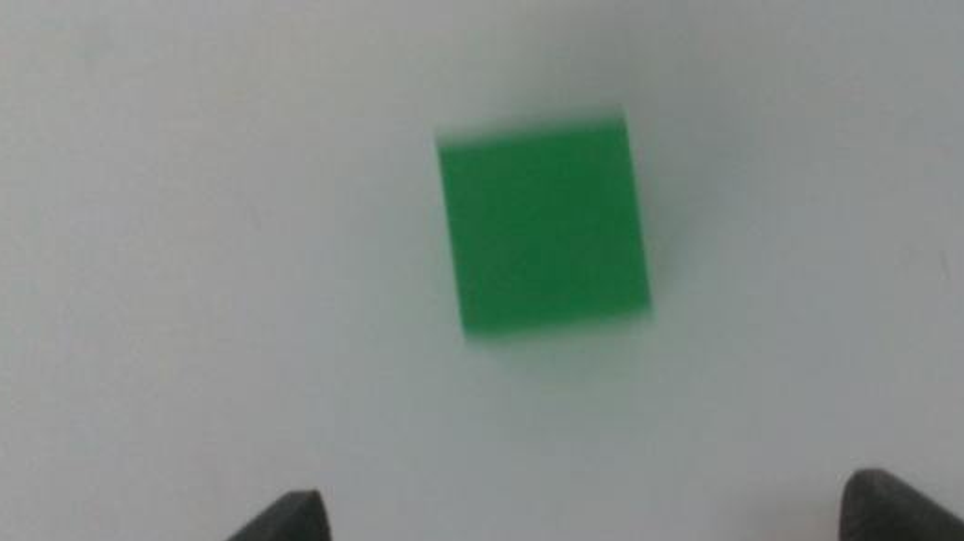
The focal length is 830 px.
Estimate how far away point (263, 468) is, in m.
0.26
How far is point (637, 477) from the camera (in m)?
0.26
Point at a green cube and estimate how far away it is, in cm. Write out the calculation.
Position in the image: (541, 225)
Endpoints: (449, 242), (638, 215)
Apparent size = √((638 - 449)² + (242 - 215)²) = 191 px
True size ≈ 4.6 cm
Distance from the camera = focal length × true size / apparent size = 830 × 4.6 / 191 = 20.0 cm
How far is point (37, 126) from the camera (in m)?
0.26
